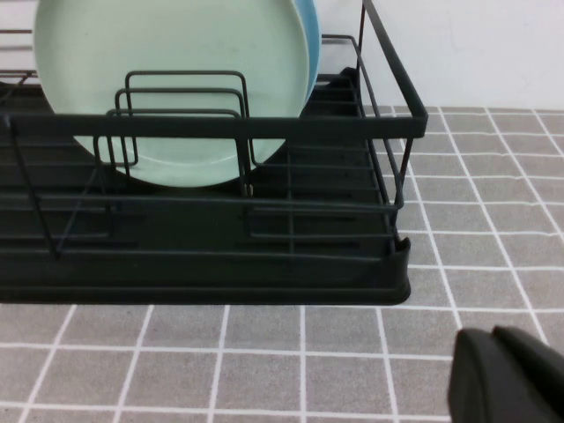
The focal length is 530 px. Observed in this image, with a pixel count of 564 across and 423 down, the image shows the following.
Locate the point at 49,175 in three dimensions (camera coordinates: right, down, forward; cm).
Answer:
(-14.5, -2.7, 34.5)

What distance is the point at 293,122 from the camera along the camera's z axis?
221 millimetres

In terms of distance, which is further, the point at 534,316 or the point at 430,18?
the point at 430,18

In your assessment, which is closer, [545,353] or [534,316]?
[545,353]

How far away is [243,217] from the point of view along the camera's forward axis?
31.3 cm

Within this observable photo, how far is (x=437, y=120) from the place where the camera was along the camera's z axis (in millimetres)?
424

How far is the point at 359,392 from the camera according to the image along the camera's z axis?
9.34 inches

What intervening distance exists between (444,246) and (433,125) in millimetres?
141

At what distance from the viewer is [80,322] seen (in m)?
0.271

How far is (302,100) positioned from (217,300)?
120mm

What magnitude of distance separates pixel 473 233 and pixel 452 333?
8.1cm

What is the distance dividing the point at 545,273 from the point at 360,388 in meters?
0.133

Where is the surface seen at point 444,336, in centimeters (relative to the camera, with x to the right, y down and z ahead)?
(8.3, 5.8, 26.2)

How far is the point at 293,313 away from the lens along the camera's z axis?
0.273 metres

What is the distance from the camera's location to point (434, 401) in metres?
0.234

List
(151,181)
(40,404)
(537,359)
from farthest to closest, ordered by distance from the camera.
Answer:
(151,181), (40,404), (537,359)

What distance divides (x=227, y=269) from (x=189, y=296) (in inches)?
0.98

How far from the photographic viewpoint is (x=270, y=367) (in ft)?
0.811

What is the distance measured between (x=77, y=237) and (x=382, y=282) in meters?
0.167

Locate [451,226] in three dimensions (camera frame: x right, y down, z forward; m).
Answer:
(0.108, 0.005, 0.326)

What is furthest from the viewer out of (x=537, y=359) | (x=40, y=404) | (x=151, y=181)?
(x=151, y=181)

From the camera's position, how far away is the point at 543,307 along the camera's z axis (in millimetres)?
276

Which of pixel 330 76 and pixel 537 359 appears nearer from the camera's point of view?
pixel 537 359
